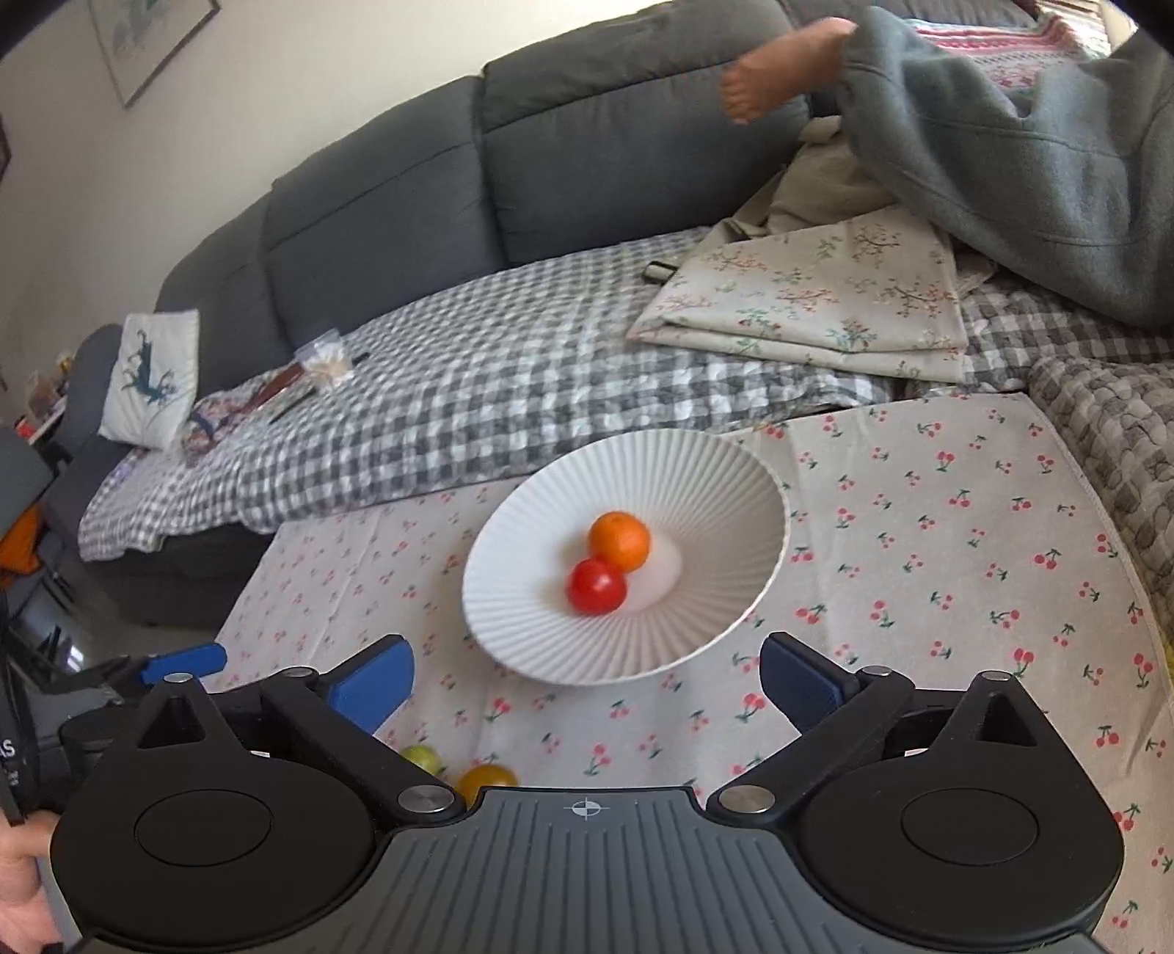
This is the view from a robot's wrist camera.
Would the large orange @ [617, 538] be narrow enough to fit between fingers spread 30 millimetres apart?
No
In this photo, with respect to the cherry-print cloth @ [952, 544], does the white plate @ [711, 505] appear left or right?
Left
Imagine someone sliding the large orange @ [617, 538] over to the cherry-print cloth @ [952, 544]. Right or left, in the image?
Right
